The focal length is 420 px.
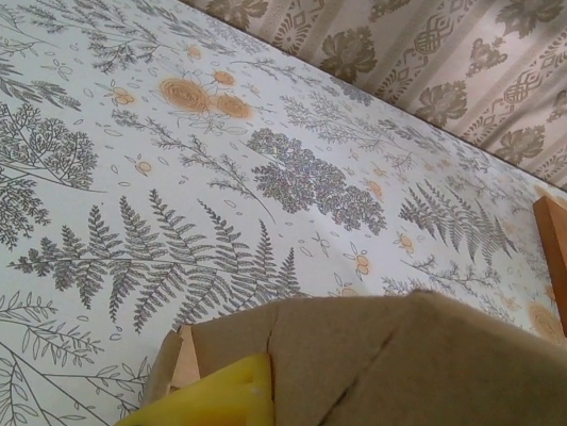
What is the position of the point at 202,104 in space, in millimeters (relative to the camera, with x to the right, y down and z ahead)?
(-65, -86, 330)

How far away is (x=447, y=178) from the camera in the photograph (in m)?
0.458

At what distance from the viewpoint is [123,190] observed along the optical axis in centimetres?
24.1

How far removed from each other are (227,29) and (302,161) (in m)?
0.188

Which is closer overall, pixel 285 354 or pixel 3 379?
pixel 285 354

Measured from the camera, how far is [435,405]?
4.9 cm

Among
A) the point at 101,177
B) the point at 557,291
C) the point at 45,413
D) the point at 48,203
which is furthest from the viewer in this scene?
the point at 557,291

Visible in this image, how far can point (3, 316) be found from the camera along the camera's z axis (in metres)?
0.169

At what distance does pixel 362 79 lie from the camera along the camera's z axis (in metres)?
0.509

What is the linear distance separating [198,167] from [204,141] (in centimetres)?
3.0

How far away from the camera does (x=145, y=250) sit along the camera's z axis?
0.222 metres

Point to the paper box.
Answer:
(427,387)

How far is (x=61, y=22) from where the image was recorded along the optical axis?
0.311 meters

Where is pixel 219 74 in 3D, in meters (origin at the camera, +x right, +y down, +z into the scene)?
(-0.057, -0.124, 0.371)

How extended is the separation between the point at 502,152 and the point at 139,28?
496 millimetres

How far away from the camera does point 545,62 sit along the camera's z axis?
0.496 metres

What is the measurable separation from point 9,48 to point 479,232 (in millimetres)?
422

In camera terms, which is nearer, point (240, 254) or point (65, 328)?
point (65, 328)
